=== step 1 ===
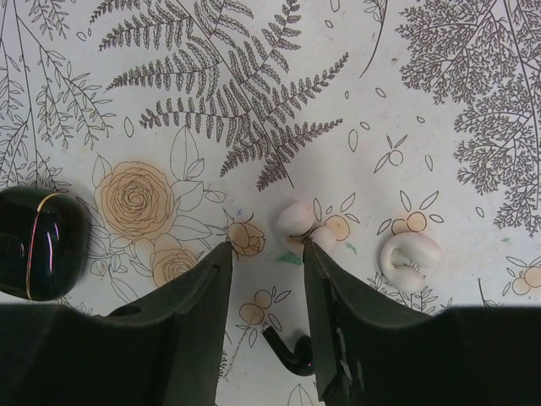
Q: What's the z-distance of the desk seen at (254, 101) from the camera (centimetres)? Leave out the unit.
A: 15.1
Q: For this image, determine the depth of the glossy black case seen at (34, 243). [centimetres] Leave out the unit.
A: 14.6
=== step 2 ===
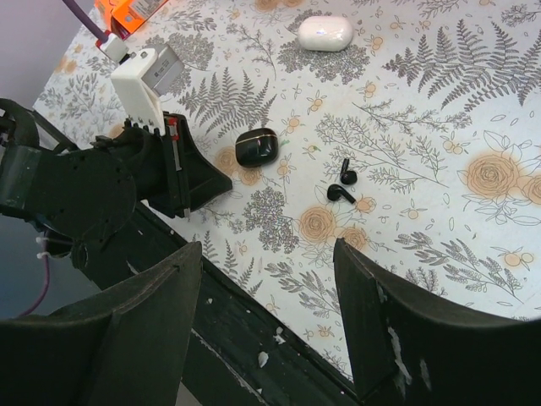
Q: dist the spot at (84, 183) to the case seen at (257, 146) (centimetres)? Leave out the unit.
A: 21.6
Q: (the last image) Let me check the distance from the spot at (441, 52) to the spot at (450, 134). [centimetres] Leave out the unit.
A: 9.5
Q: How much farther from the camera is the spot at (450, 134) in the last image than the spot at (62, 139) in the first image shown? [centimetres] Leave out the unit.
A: 16.6
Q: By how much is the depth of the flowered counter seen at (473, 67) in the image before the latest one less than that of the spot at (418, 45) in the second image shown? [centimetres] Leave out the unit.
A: 21.8
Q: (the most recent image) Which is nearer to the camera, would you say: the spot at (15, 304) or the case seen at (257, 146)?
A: case seen at (257, 146)
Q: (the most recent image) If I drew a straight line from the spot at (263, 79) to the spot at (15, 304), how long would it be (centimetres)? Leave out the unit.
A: 52.7
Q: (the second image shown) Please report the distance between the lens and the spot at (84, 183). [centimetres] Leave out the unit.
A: 20.1
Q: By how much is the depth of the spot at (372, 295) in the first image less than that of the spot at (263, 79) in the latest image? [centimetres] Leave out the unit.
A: 34.6
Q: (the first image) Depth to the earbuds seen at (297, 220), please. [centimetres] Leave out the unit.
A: 15.7
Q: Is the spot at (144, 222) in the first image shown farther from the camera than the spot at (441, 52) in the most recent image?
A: no
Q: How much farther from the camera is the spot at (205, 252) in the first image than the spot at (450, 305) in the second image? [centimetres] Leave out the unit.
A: 8.6
